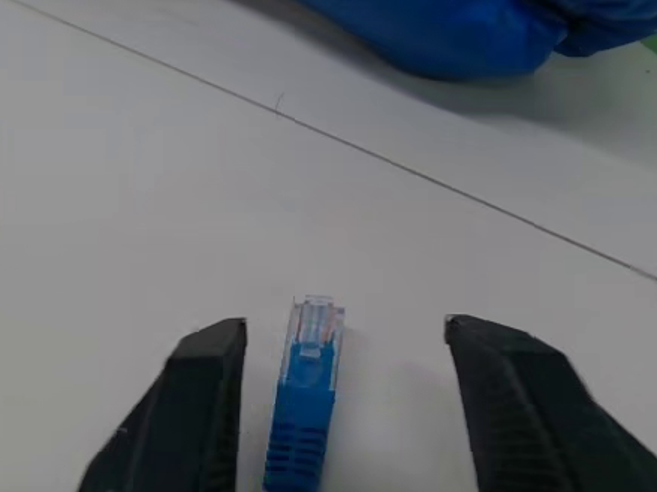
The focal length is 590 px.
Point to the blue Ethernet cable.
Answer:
[298, 417]

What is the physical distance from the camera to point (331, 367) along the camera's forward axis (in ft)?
0.371

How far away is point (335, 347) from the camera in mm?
117

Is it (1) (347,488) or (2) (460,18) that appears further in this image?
(2) (460,18)

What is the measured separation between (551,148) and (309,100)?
87mm

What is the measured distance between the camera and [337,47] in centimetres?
22.7

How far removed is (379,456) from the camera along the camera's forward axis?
4.30 inches

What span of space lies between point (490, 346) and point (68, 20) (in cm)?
18.4

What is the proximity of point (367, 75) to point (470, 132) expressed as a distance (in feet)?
0.140

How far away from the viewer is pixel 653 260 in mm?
186

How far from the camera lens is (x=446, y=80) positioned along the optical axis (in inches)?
9.00

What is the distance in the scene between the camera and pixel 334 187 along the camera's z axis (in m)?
0.173

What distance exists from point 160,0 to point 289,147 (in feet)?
0.291

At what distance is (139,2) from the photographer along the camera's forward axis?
0.710 ft

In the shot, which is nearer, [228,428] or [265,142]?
[228,428]

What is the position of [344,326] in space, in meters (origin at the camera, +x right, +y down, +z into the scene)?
(0.004, 0.018, 0.132)

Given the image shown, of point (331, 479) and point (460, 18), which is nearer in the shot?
point (331, 479)

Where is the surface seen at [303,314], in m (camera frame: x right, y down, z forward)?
(-0.005, 0.014, 0.122)
